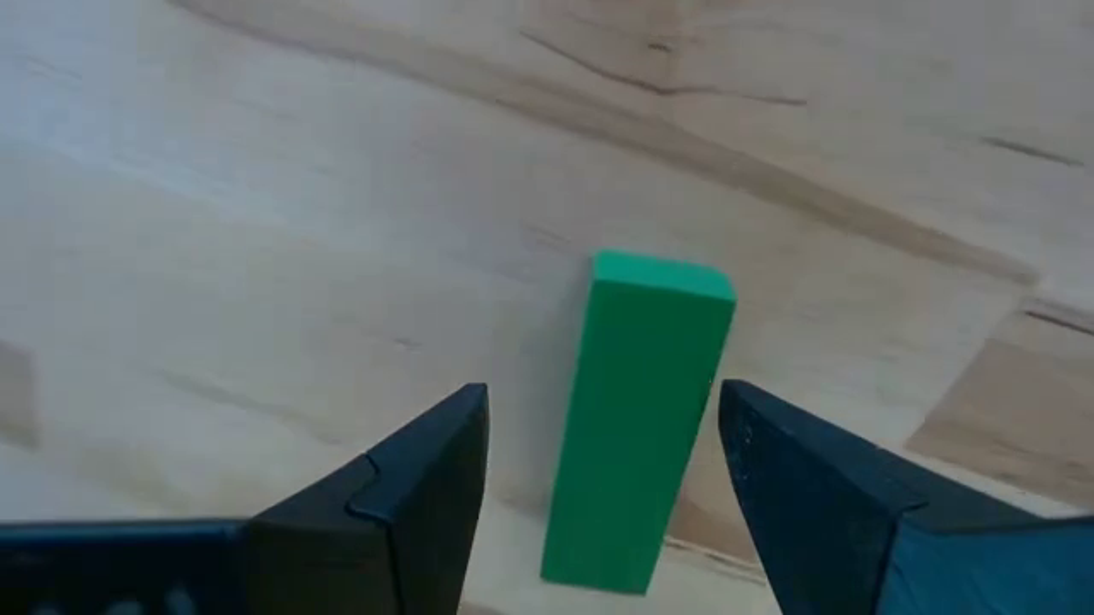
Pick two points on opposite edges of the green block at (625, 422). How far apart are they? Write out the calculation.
Physical size ≈ 2.5 cm
Edges: (569, 413), (695, 435)
Apparent size = √((695 − 569)² + (435 − 413)²) = 128 px
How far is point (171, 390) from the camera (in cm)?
12.5
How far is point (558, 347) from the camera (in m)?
0.113
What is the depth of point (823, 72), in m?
0.088
